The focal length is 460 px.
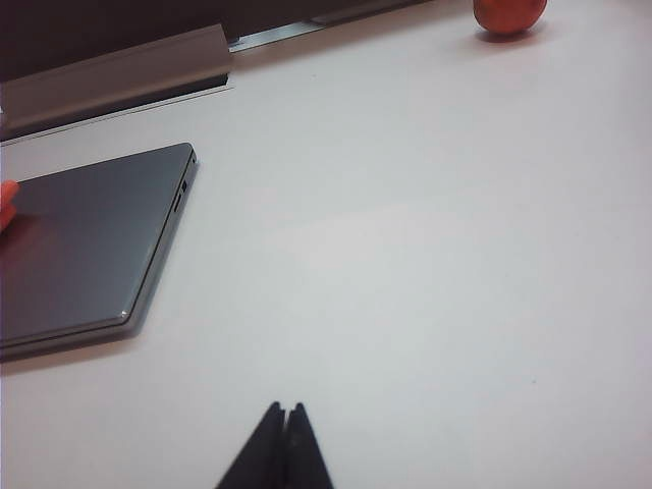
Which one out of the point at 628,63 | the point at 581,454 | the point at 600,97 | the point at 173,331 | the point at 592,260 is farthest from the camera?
the point at 628,63

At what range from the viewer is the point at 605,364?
0.211 metres

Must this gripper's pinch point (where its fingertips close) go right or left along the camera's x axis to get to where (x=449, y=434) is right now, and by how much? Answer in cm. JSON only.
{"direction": "right", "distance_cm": 6.0}

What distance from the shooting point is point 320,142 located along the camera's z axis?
1.443 feet

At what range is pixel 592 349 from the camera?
8.57 inches

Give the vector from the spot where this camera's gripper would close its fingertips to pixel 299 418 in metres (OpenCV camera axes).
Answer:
(-0.005, 0.039, 0.107)

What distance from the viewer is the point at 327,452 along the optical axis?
209 mm

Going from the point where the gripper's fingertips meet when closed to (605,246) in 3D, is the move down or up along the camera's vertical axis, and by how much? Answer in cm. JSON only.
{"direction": "up", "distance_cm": 3.5}

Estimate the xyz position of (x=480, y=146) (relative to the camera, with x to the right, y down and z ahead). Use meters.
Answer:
(0.119, -0.077, 0.371)

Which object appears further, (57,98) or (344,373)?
(57,98)

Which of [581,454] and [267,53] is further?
[267,53]

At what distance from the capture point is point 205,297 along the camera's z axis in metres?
0.308

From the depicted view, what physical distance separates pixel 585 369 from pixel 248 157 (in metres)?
0.340

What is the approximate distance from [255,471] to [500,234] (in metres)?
0.246

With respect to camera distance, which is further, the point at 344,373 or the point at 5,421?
the point at 5,421

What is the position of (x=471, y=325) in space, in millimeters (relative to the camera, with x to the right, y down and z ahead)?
(73, 43, 244)

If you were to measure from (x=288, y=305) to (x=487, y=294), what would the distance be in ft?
0.382

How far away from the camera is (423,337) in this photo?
0.801 ft

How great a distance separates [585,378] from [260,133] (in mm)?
377

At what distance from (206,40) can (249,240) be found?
1.499 feet

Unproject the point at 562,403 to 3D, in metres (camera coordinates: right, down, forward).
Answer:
(0.100, 0.070, 0.202)

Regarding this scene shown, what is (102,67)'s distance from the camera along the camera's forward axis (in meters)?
0.689

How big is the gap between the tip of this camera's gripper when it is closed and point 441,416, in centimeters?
13.4

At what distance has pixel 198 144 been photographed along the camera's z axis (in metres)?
0.500

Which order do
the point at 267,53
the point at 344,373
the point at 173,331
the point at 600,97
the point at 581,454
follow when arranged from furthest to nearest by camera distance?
the point at 267,53 → the point at 600,97 → the point at 173,331 → the point at 344,373 → the point at 581,454

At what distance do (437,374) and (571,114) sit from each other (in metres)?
0.267

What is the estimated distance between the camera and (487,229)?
0.297 metres
